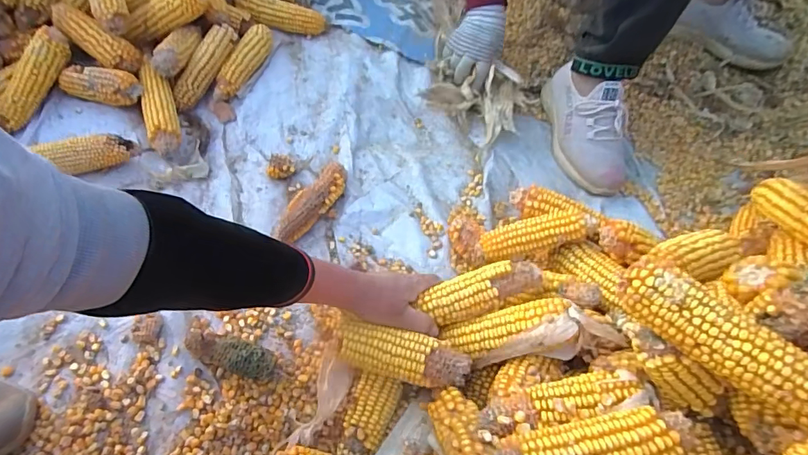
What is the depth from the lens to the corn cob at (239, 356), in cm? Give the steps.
Edge pixels: (186, 344), (281, 369)
Physical span across the line of sight ≈ 11.1 cm
Span in pixels = sqrt((281 - 186)^2 + (369 - 344)^2) = 98 px
Focal length ≈ 470 px
Distance from the camera = focal length * physical span / span in pixels = 470 * 11.1 / 98 = 53.2 cm
